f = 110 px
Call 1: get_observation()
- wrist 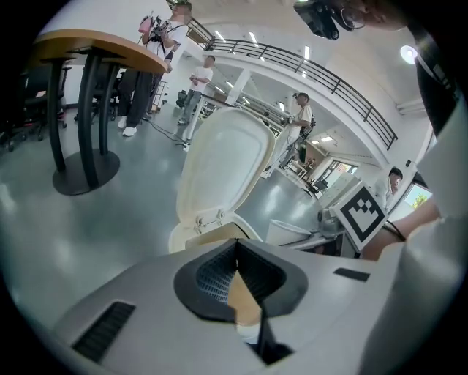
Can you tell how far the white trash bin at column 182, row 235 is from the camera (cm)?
18.9 cm
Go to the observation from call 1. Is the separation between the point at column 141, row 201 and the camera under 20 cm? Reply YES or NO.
NO
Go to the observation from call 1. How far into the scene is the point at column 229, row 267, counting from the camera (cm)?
9.2 cm
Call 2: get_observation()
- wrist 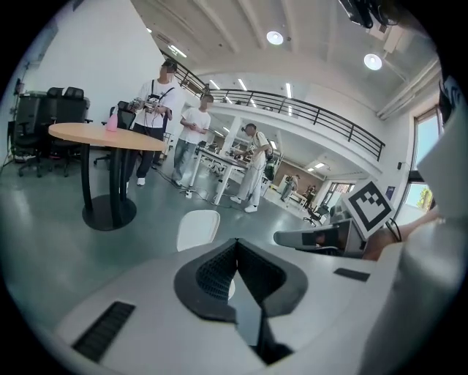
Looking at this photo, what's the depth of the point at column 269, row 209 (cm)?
269.3 cm
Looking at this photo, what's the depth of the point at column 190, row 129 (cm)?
173.3 cm
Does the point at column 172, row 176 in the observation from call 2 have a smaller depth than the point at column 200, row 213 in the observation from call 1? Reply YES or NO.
NO
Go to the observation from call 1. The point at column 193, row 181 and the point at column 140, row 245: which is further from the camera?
the point at column 140, row 245
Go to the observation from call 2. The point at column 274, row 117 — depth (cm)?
296.4 cm
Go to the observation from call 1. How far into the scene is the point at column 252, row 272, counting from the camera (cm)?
8.0 cm
